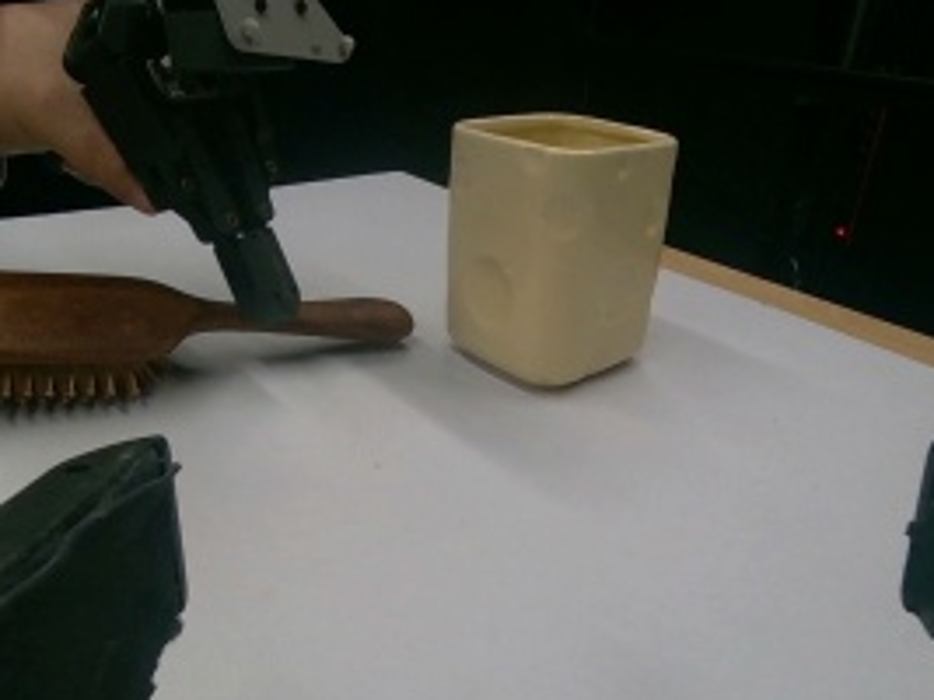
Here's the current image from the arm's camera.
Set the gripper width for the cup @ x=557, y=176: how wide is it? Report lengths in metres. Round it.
0.10
